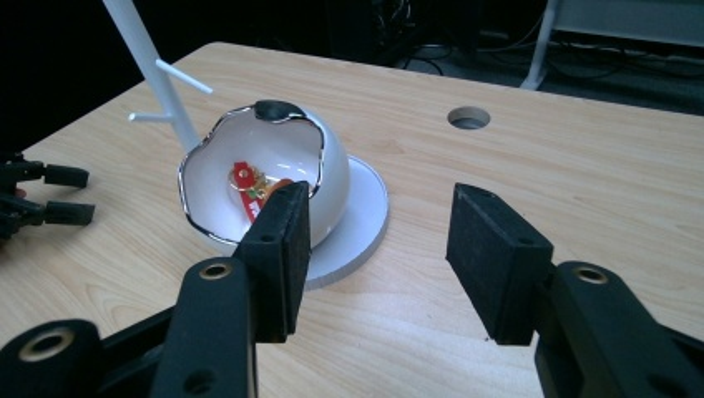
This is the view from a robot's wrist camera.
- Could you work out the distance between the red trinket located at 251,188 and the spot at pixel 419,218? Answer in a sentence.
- In the real scene, the red trinket located at 251,188 and the spot at pixel 419,218 are separated by 15.7 cm, point to point.
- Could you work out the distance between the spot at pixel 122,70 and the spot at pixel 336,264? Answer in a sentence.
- In the real scene, the spot at pixel 122,70 and the spot at pixel 336,264 are separated by 101.7 cm, point to point.
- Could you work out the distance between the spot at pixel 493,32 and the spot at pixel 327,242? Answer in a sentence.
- In the real scene, the spot at pixel 493,32 and the spot at pixel 327,242 are separated by 197.4 cm, point to point.
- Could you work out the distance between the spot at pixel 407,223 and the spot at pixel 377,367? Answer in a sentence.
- In the real scene, the spot at pixel 407,223 and the spot at pixel 377,367 are separated by 13.1 cm, point to point.
